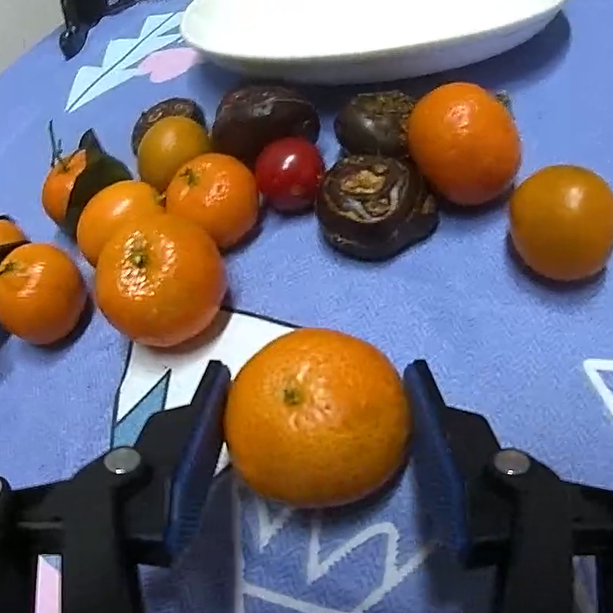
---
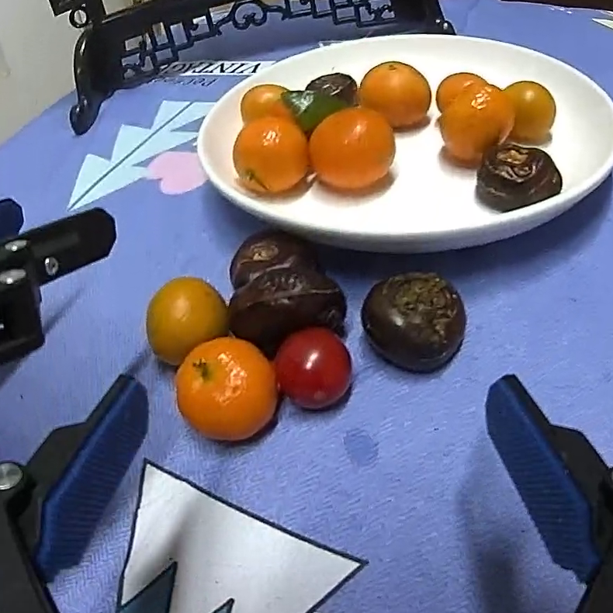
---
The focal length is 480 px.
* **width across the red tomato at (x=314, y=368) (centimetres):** 3
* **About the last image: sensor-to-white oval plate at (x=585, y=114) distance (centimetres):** 25
